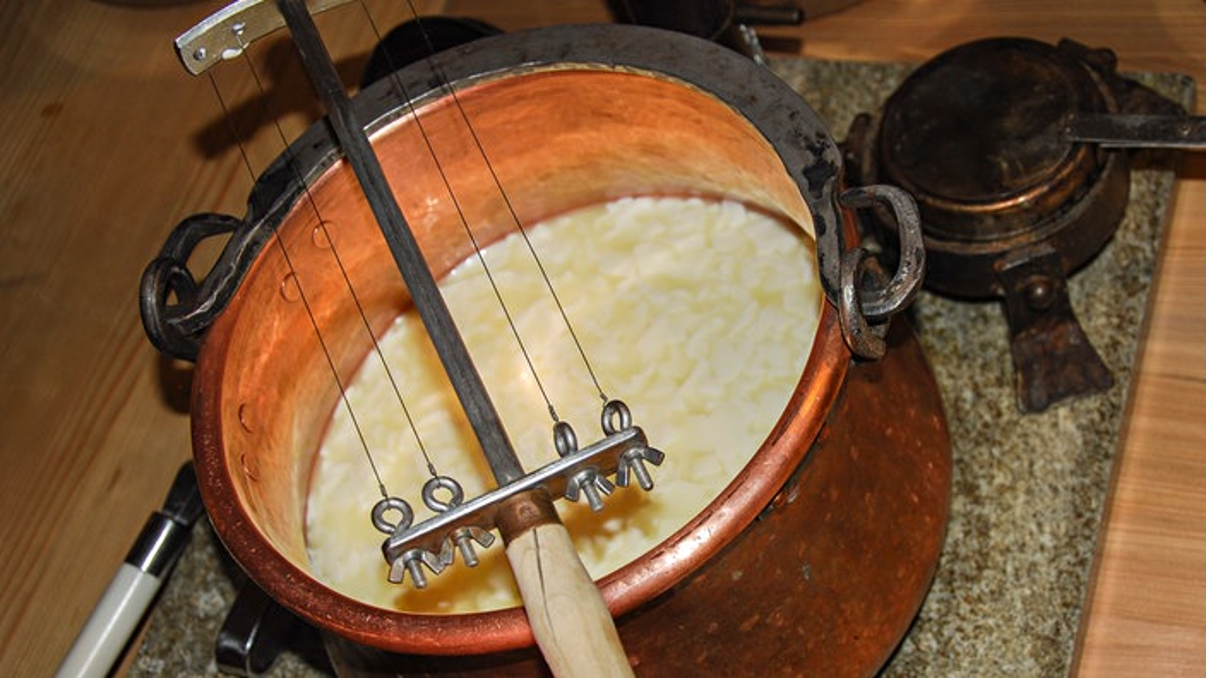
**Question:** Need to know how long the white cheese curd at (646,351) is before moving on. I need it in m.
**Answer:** It's about 0.285 metres long.

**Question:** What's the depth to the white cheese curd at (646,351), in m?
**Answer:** Estimated at 1.206 metres.

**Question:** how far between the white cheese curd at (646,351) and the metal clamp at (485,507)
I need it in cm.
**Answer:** Somewhere around 24.2 centimetres.

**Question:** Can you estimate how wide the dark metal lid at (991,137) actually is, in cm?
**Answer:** About 11.5 centimetres across.

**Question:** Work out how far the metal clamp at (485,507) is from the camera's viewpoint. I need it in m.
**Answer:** I'd estimate 0.982 metres.

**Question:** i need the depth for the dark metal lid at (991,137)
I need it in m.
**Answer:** 1.271 metres from the camera.

